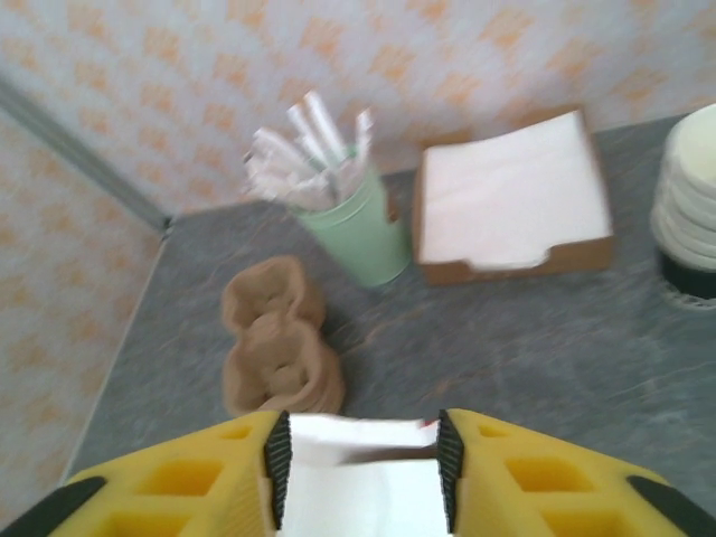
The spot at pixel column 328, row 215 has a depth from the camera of 18.5 inches.
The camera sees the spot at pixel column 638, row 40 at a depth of 19.7 inches.
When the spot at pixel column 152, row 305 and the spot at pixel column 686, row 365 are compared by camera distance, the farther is the spot at pixel column 152, row 305.
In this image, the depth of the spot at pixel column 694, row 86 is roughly 21.2 inches.
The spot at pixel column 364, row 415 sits 19.5 inches from the camera.
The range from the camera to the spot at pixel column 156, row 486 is 2.6 inches.
